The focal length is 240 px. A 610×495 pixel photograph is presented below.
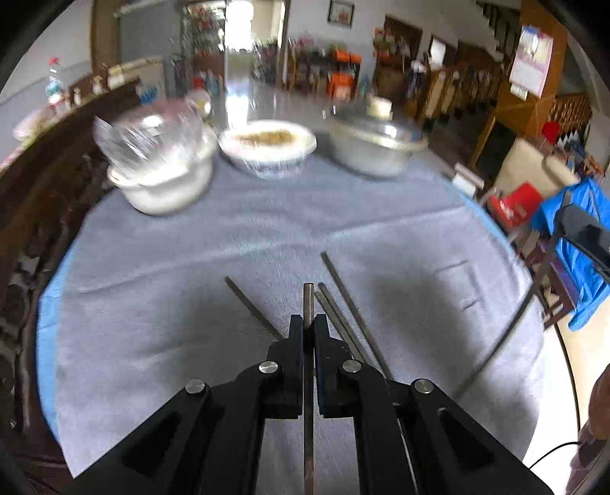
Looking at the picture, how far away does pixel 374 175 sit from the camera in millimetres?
424

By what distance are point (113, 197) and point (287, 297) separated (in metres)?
0.393

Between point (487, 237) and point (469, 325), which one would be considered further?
point (487, 237)

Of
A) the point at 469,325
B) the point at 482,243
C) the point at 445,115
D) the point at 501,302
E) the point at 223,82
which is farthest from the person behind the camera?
the point at 223,82

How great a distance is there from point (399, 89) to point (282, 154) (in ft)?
14.885

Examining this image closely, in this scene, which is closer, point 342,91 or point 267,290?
point 267,290

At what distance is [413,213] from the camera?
1.237 feet

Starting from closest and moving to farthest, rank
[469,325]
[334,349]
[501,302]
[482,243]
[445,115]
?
[334,349] < [469,325] < [501,302] < [482,243] < [445,115]

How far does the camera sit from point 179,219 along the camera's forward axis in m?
0.308

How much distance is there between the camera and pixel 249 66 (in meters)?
3.335

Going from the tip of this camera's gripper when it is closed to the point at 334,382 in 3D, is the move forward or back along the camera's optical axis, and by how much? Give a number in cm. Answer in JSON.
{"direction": "back", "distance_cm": 5.7}

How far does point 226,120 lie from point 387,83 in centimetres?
332.1

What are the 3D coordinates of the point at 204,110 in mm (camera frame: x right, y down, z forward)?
(-1023, -1545, 1873)

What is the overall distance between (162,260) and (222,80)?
4.312 meters

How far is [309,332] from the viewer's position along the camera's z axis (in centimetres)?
11.3

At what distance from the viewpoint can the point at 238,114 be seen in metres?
2.330

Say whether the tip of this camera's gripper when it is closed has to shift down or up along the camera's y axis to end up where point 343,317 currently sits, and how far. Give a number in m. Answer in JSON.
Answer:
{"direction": "down", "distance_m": 0.026}

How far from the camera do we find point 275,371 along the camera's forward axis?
0.076 m

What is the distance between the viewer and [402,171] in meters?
0.456

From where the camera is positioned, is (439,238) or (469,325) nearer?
(469,325)

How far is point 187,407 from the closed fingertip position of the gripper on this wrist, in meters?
0.084

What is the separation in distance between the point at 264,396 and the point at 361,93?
4.878 meters

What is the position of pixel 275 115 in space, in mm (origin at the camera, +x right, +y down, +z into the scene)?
(-337, -1703, 2330)

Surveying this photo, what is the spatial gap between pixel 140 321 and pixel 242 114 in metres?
2.858

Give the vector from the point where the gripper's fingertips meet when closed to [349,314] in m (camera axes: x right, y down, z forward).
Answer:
(0.048, 0.023, 0.117)

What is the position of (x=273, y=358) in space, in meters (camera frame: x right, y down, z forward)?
(-0.013, 0.039, 0.088)

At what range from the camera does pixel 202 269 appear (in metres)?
0.262
